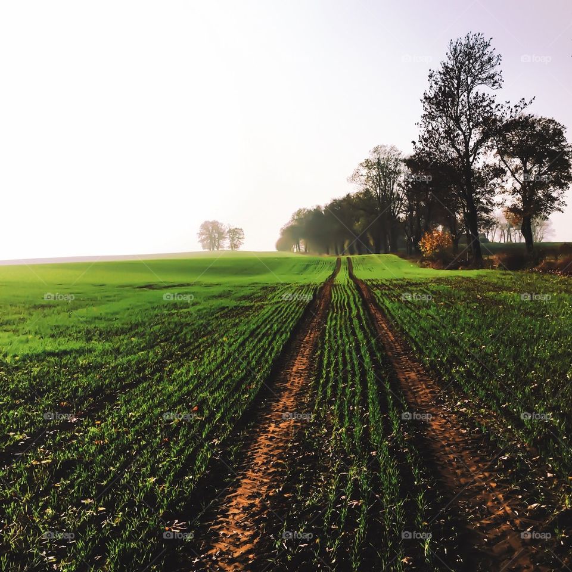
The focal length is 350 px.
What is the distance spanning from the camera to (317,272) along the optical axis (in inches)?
2060

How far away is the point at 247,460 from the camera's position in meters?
6.39

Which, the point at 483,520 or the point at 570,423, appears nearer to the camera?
the point at 483,520

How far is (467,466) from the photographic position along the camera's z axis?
19.5 feet

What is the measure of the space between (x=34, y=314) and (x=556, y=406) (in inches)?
978

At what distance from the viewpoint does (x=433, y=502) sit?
5117 mm

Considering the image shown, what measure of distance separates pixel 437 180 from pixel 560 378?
3489cm

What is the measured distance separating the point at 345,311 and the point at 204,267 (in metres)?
45.4

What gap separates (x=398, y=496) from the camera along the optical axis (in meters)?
5.26

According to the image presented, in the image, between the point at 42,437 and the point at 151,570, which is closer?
the point at 151,570

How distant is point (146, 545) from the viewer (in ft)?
15.1

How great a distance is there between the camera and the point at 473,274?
3253 centimetres

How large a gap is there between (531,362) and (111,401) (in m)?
11.8

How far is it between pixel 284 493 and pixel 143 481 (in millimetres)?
2403

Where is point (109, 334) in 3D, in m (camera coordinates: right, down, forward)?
(-8.26, 2.27, 16.28)

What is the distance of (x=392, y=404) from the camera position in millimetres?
8148

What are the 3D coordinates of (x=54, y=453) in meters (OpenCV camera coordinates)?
(-4.50, 3.26, 6.77)

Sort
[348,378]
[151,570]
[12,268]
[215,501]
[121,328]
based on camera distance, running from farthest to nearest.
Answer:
[12,268], [121,328], [348,378], [215,501], [151,570]

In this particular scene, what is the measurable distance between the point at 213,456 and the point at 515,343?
10.7 metres

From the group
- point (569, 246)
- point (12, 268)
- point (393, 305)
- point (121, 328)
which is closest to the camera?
point (121, 328)

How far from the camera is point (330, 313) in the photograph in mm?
19625

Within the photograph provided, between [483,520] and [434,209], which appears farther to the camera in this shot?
[434,209]

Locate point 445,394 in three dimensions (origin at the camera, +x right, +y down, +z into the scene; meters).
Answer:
(3.98, 2.71, 8.67)
